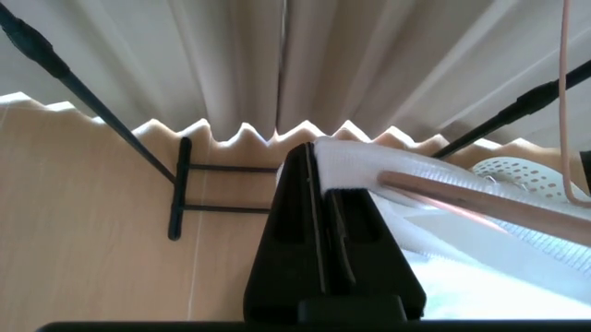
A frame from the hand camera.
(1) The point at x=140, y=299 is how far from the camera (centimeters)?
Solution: about 105.8 centimeters
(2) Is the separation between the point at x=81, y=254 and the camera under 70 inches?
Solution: yes
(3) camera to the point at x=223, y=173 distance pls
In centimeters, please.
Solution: about 121.7 centimeters
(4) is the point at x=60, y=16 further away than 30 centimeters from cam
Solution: yes
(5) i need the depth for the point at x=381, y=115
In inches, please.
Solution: about 40.1 inches
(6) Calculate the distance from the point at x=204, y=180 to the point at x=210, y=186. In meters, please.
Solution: about 0.035 meters
